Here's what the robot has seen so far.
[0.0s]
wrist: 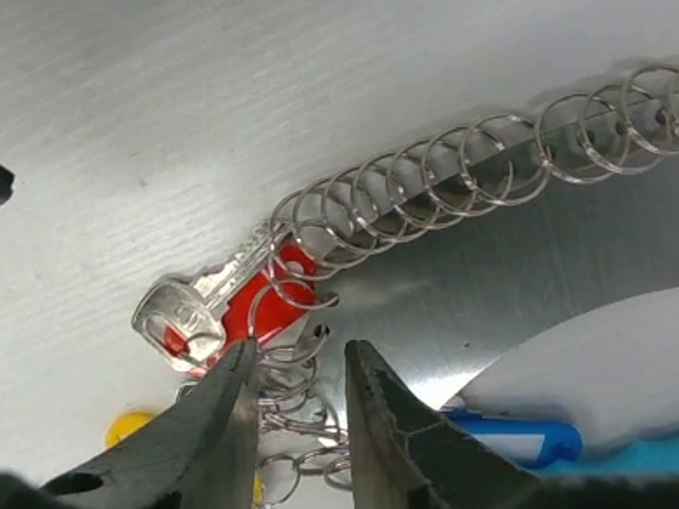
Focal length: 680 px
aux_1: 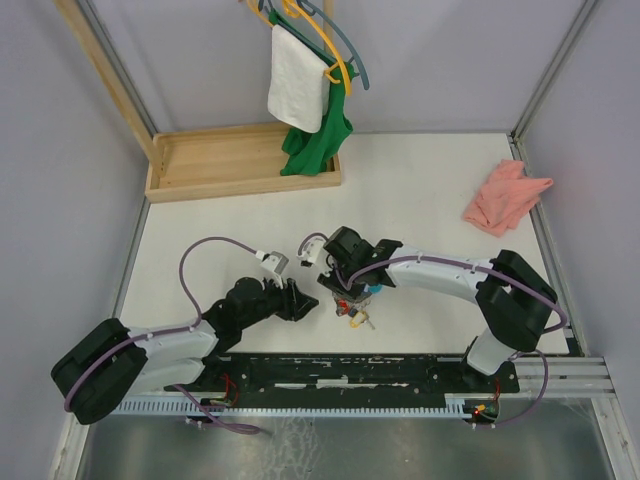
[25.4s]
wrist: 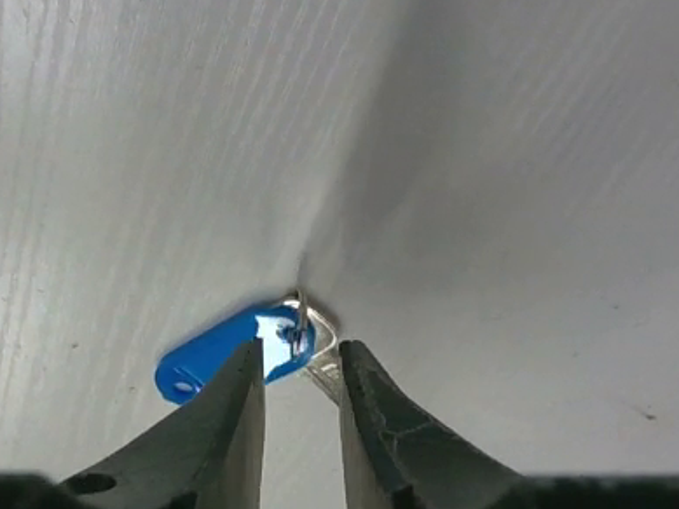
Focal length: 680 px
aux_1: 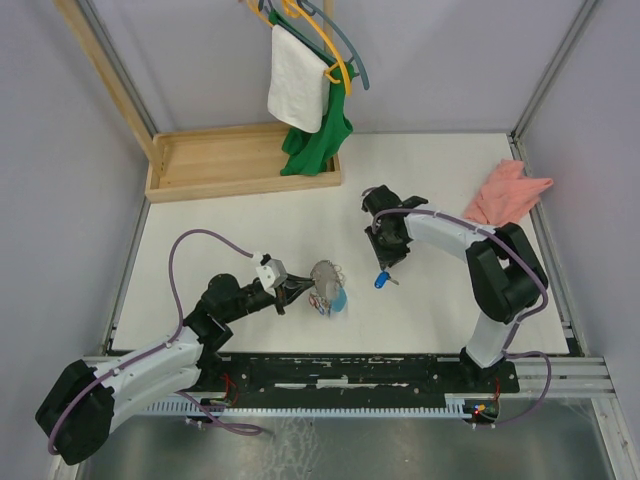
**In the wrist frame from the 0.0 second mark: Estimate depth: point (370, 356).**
131 mm.

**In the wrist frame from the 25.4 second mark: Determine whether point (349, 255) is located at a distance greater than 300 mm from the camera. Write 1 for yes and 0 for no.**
0

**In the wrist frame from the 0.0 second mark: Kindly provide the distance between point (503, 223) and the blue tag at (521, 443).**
68 mm.

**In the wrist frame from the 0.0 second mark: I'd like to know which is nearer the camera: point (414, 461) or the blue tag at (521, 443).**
Point (414, 461).

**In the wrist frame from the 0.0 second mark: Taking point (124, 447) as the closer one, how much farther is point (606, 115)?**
83 mm.

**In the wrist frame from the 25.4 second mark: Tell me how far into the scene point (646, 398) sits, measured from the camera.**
192 mm.

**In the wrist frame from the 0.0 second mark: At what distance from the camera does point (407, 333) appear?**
190 mm.

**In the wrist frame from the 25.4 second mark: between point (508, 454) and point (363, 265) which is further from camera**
Point (508, 454).

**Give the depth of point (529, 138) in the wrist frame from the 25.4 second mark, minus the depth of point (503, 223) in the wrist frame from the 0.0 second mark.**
-34 mm.

